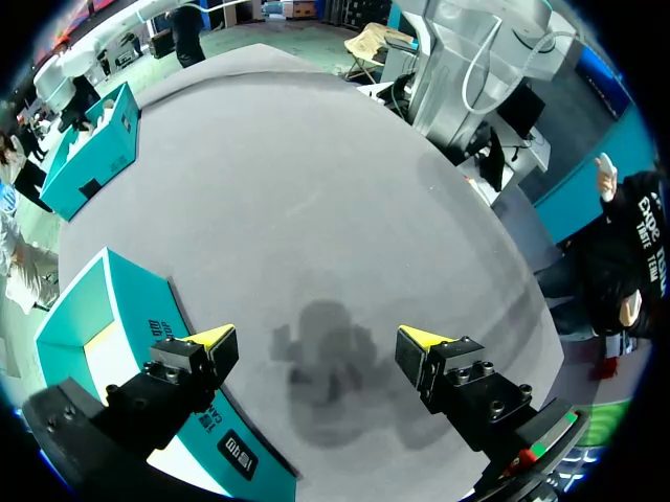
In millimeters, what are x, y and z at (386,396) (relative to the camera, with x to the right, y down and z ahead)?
(83, 204, 251)

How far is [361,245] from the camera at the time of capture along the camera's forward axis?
329mm

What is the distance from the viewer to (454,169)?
16.44 inches

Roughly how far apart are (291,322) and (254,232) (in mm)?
143

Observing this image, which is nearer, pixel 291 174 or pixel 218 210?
pixel 218 210

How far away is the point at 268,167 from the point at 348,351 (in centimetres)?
32.7

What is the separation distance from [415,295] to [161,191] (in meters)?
0.49

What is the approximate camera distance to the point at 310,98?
0.47m

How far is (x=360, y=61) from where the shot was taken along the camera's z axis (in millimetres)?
1680

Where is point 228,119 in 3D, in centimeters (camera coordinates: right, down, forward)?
(-23.1, -30.7, 41.8)

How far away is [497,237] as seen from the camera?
1.194 feet

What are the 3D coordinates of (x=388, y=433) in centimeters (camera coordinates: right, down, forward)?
(8.9, 26.4, 22.9)

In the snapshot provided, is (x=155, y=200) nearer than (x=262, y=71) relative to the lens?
Yes

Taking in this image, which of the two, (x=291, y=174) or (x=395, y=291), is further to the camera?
(x=291, y=174)

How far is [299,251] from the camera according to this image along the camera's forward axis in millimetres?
317

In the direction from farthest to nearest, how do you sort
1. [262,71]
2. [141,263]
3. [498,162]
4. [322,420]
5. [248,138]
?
1. [498,162]
2. [262,71]
3. [248,138]
4. [141,263]
5. [322,420]

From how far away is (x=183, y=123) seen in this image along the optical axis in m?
0.41

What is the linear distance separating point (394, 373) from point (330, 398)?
9.4 centimetres

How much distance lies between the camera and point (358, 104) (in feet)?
1.55

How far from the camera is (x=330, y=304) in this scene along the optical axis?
29.4 centimetres

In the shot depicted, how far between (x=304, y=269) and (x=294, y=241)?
45mm

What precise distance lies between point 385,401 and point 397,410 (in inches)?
1.04

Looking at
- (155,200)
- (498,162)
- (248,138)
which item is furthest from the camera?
(498,162)
